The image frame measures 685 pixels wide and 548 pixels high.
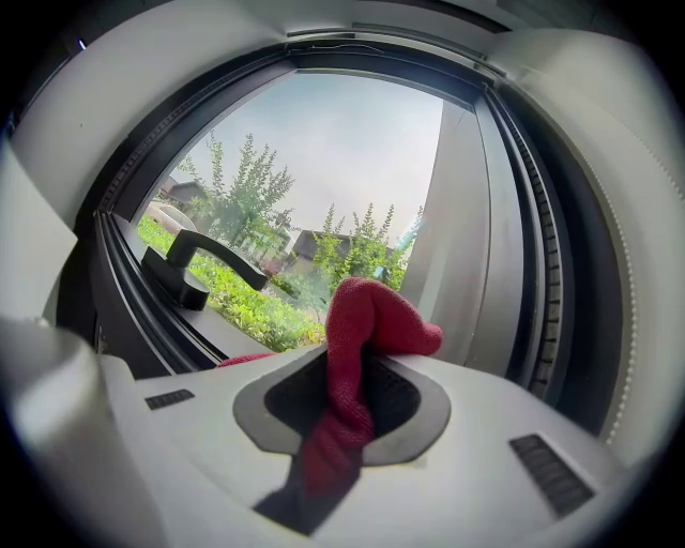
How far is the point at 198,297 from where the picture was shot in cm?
11.7

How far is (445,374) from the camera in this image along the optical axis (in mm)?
57

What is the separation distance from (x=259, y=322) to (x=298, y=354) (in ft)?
1.761

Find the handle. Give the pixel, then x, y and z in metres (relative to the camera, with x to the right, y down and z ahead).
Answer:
(221, 250), at (-0.109, -0.015, 0.120)

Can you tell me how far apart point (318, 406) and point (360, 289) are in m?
0.077

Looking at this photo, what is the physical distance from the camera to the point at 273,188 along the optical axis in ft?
9.119

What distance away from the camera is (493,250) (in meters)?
0.149

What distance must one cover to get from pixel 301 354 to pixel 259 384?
0.034 m

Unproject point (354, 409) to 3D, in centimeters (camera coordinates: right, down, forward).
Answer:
(0.5, 8.1, 7.6)

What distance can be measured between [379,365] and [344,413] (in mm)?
38

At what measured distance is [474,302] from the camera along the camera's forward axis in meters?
0.156

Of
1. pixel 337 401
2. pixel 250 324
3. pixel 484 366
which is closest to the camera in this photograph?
pixel 337 401

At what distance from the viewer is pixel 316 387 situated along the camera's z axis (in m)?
0.077

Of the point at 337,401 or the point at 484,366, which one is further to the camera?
the point at 484,366

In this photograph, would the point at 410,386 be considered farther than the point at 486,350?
No

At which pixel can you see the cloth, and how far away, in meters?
(368, 320), 0.094 meters

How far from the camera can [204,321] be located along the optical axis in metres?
0.109

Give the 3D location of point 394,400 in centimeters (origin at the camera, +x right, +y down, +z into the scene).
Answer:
(2.4, 6.6, 6.5)

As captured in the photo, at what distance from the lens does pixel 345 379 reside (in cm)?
8.2
